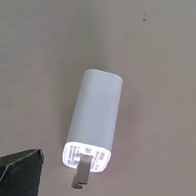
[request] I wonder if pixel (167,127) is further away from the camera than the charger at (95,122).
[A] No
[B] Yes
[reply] B
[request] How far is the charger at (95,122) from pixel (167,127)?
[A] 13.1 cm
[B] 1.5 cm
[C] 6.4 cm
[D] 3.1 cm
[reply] C
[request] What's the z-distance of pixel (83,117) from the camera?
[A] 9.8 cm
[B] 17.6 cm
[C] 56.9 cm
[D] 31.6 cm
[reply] B
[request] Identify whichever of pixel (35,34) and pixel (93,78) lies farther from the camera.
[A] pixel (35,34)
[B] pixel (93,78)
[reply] A
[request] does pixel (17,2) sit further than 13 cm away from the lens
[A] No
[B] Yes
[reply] B
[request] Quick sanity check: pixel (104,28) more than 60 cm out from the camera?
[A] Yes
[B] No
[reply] B
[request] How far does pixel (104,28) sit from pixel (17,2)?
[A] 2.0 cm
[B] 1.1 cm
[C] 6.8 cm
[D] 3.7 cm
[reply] C
